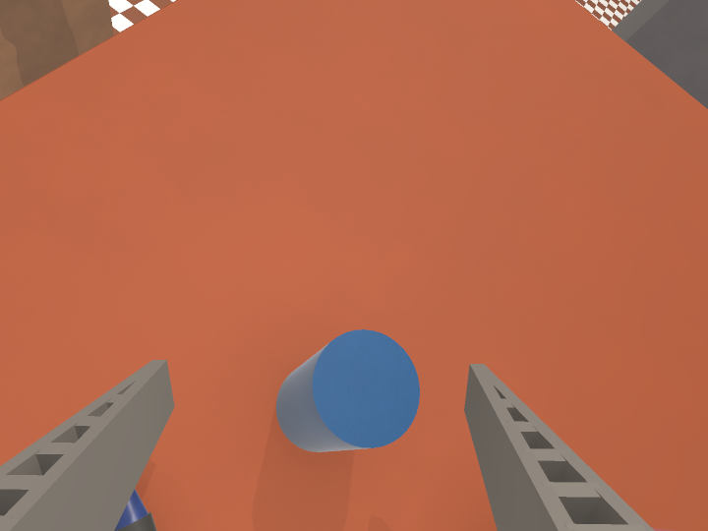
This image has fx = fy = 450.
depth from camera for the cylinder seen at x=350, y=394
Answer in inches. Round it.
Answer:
Maybe 5 inches.
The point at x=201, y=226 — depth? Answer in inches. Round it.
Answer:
The camera is 7 inches from the point at x=201, y=226.
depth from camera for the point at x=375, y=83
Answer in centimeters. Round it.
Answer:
That's 24 centimeters.
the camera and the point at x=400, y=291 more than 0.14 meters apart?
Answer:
Yep.
